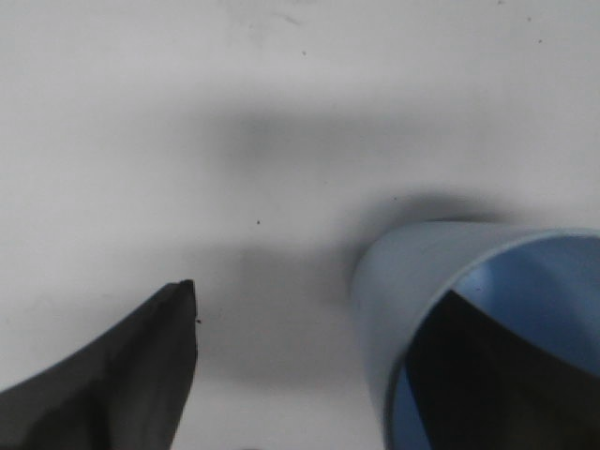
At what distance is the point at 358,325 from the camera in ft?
0.551

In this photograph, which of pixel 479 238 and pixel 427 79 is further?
pixel 427 79

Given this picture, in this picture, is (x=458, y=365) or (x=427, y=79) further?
(x=427, y=79)

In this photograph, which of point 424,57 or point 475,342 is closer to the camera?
point 475,342

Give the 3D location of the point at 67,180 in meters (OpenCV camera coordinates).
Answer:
(-0.082, -0.008, 0.162)

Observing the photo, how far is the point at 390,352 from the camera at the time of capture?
125 mm

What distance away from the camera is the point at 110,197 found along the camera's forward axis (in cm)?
16.4

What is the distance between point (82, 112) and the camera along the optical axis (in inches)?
6.33

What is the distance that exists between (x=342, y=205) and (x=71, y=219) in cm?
9.7

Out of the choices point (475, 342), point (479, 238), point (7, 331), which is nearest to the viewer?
point (475, 342)

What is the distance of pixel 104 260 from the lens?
0.543 ft

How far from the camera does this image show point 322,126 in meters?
0.170

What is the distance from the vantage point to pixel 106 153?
0.163 meters

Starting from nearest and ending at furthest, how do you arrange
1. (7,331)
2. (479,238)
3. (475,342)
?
(475,342), (479,238), (7,331)

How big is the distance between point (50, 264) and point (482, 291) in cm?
16.0

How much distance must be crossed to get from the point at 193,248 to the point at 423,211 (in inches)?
3.45

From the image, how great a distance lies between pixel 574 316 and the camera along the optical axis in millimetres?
154

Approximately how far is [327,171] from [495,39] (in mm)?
80

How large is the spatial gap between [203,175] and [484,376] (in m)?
0.114

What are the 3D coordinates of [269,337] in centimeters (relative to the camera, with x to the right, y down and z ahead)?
(-1.2, 5.0, 17.4)

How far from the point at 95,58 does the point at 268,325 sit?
0.114 metres

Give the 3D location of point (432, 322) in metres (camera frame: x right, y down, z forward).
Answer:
(0.031, 0.028, 0.109)

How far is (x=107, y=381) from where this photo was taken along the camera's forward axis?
0.242 ft
